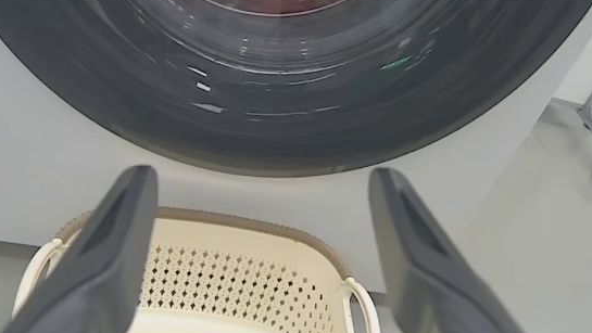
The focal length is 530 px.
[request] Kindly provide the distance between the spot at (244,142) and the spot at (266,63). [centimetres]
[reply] Best guess: 7.2 centimetres.
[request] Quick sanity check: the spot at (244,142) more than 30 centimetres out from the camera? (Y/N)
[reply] Y.
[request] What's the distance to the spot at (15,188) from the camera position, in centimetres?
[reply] I'd estimate 50.3 centimetres.
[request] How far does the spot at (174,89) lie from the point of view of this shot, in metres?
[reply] Maybe 0.406 metres.
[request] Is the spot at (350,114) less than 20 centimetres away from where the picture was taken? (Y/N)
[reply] N.
